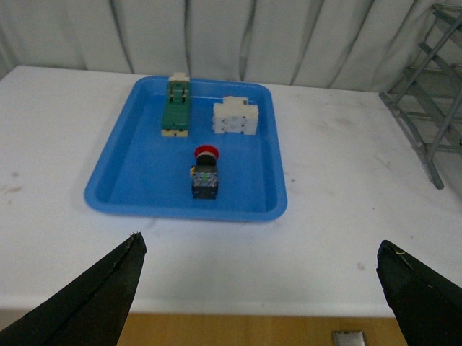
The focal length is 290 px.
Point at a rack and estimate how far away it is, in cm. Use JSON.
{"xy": [426, 94], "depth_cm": 52.3}
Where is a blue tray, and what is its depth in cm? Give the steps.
Location: (138, 174)
Edge pixels: (107, 142), (280, 155)
Span in the image = √((280 − 107)² + (155 − 142)²) = 173 px
Physical span ≈ 26.1 cm
Distance from the camera = focal length × physical span / span in the image = 290 × 26.1 / 173 = 43.8 cm
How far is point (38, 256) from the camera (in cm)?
33.4
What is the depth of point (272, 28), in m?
0.543
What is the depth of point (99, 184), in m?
0.378
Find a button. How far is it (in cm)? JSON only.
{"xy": [206, 174], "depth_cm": 39.9}
